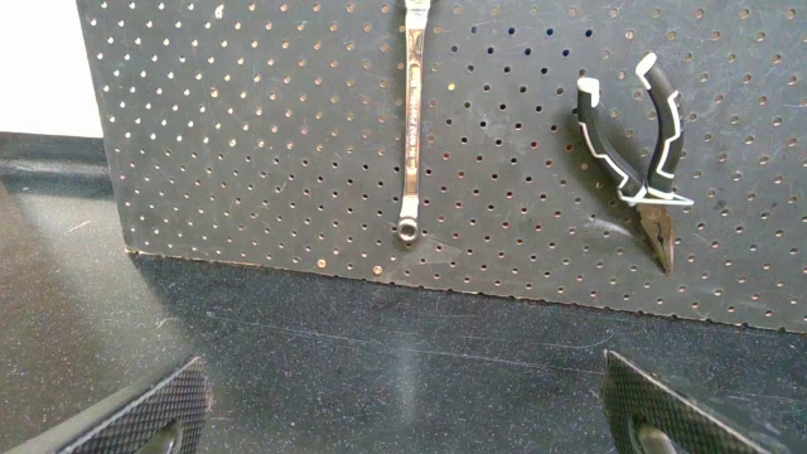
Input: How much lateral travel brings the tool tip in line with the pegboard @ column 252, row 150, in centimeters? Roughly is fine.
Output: left: 14 centimetres
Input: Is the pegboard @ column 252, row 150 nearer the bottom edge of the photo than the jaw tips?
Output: no
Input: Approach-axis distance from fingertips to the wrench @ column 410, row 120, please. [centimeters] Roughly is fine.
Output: approx. 25 centimetres
